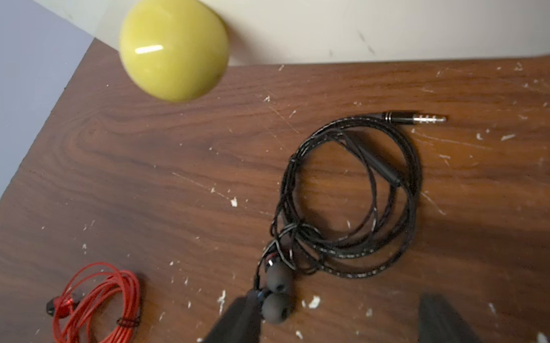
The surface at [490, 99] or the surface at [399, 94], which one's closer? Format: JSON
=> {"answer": "surface at [490, 99]"}
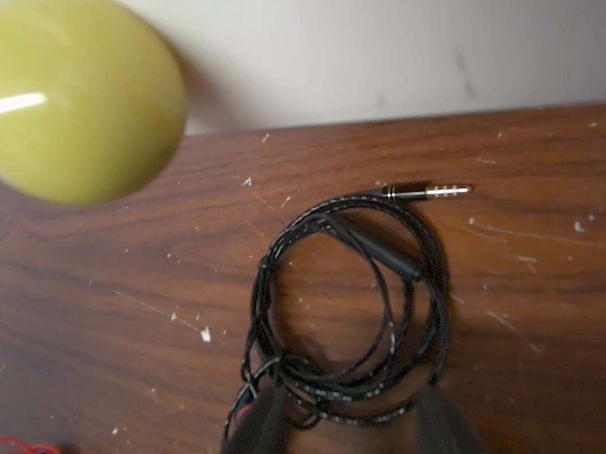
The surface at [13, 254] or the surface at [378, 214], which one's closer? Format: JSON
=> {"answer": "surface at [378, 214]"}
